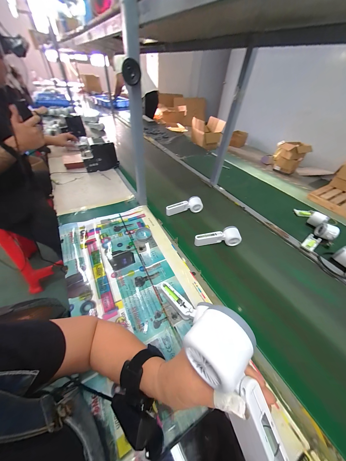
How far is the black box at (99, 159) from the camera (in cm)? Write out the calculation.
Endpoints: (83, 161), (118, 161)
Actual size ≈ 19.9 cm
Size in the image = 118 − 83 = 35 px
Focal length ≈ 160 px
Distance = focal length × actual size ÷ size in the image = 160 × 19.9 ÷ 35 = 91.0 cm
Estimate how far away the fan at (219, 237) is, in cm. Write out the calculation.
Endpoints: (195, 236), (241, 236)
Actual size ≈ 17.0 cm
Size in the image = 241 − 195 = 46 px
Distance = focal length × actual size ÷ size in the image = 160 × 17.0 ÷ 46 = 59.1 cm
